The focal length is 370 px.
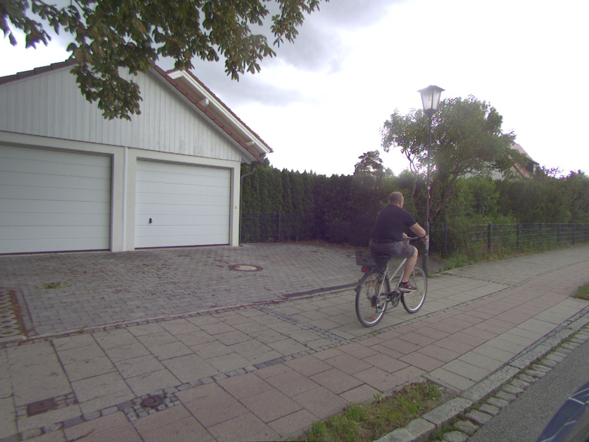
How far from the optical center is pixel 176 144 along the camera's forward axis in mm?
9669

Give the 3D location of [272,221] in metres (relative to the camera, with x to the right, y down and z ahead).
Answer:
(-0.84, 0.01, 13.75)

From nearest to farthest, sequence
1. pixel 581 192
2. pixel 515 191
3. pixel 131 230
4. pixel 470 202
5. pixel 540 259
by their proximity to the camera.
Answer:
pixel 131 230, pixel 540 259, pixel 470 202, pixel 515 191, pixel 581 192

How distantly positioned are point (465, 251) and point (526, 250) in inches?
160

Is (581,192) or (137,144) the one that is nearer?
(137,144)

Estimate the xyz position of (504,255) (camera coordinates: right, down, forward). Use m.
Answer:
(6.73, 1.06, 11.87)

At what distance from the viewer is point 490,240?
40.8 ft

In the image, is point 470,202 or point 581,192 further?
point 581,192

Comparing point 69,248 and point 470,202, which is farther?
point 470,202

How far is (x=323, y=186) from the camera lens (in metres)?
15.1

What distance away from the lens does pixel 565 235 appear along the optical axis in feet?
55.5

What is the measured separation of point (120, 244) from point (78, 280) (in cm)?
310

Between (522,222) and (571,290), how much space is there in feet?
28.8

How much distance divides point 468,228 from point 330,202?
524 centimetres

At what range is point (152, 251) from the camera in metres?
9.07

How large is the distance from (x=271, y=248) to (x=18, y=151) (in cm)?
652

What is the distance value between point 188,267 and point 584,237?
2053cm

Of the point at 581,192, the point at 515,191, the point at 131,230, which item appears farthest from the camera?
the point at 581,192

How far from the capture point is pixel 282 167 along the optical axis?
14.3 meters

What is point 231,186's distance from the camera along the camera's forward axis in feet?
36.1

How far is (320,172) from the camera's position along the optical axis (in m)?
15.5

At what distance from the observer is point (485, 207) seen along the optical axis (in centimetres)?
1463

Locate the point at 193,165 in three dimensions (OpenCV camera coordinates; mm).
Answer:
(-2850, -1513, 10242)
